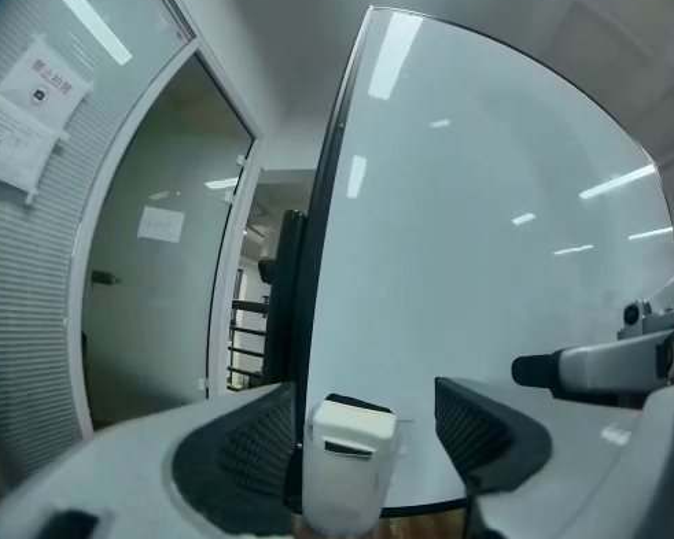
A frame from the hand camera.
(1) How far off is point (551, 273) from point (264, 418)? (Unit: cm) Digits only.
Solution: 30.1
(2) Measure how far the eraser at pixel (352, 425) and the whiteboard at pixel (496, 253) are from each other. (Unit: cm) Digits only.
Solution: 20.7
(3) What is the distance between point (195, 172) and point (330, 445), measured point to point? (Unit: cm) Digits only.
Solution: 158.7
